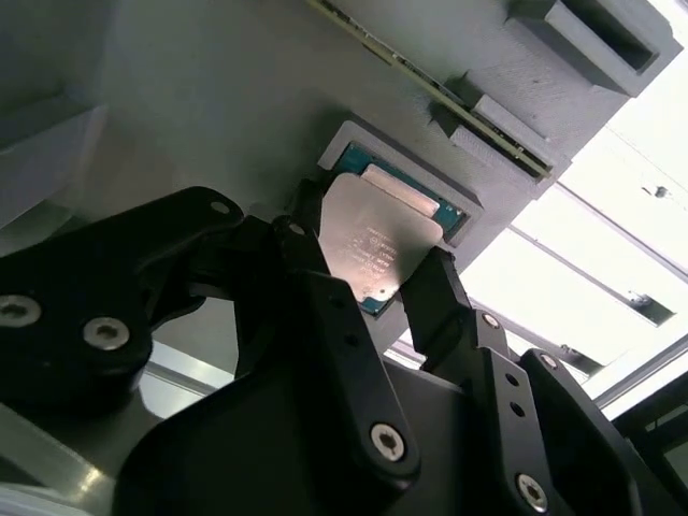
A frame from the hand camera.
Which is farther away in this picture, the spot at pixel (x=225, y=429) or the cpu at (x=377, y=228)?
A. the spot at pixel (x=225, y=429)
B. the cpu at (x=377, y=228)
B
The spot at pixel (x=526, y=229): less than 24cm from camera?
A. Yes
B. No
A
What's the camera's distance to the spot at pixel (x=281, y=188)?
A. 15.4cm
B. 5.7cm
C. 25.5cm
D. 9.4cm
A
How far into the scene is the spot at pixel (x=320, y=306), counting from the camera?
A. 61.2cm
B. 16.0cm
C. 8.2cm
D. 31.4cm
C
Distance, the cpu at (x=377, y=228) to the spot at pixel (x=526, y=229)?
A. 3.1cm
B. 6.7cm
B
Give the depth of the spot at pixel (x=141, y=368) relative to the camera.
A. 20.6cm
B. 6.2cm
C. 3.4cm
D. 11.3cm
B
